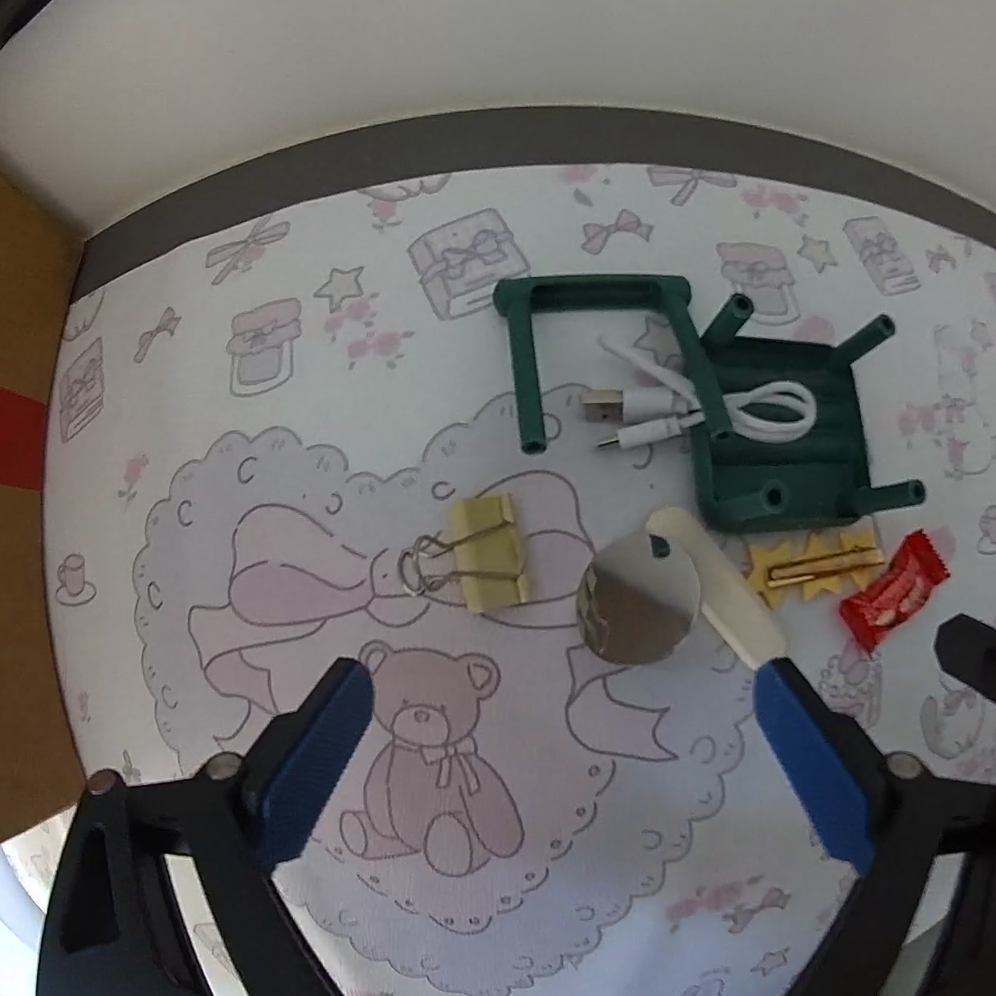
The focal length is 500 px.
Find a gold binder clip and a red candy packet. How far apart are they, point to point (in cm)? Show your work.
Gold binder clip: at (484, 554), depth: about 13.6 cm
Red candy packet: at (894, 594), depth: about 13.9 cm
Offset in the image plane: about 13.5 cm
Depth offset = 13.9 - 13.6 = 0.3 cm
Straight-line distance = sqrt(offset in the image plane^2 + depth offset^2) = sqrt(13.5^2 + 0.3^2) = 13.5 cm
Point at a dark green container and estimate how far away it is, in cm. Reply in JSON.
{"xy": [785, 466], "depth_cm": 15.2}
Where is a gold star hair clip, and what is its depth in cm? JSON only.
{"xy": [810, 566], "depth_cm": 14.6}
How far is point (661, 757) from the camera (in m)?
0.144
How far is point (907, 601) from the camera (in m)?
0.136
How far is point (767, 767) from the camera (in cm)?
14.6
